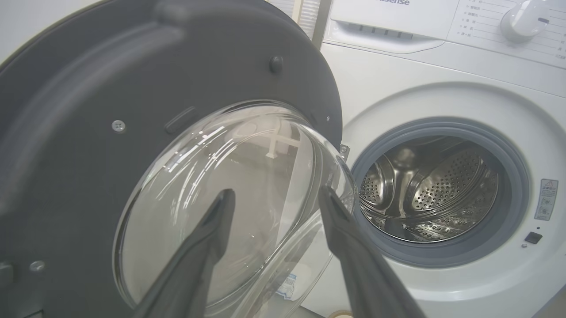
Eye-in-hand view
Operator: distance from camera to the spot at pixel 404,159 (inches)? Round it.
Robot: 18in
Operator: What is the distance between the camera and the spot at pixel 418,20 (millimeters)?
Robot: 345mm
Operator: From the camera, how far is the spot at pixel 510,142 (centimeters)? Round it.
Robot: 36cm
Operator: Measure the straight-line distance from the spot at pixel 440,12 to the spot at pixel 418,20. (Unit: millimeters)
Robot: 32mm
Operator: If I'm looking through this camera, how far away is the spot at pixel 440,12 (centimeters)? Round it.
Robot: 33cm
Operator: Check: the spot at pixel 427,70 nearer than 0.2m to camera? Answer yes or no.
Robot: No
